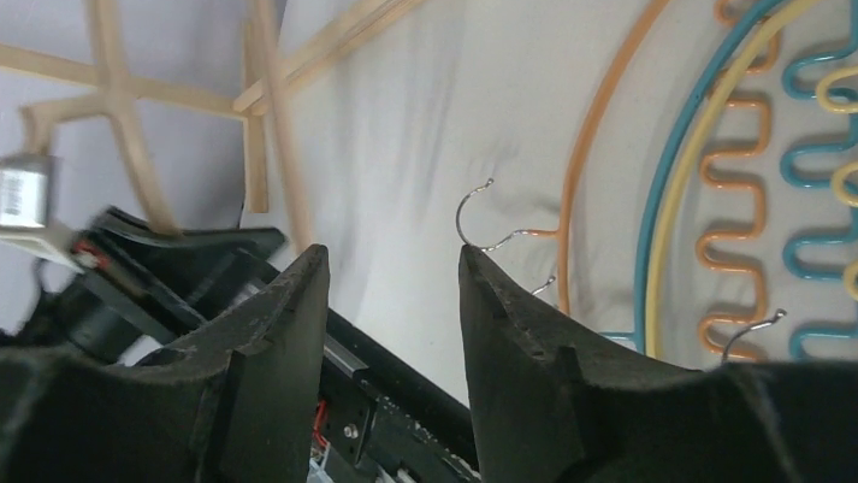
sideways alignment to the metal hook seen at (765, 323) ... Right 0.184 meters
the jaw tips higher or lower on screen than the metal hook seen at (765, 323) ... Higher
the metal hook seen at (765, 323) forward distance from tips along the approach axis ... 0.029 meters
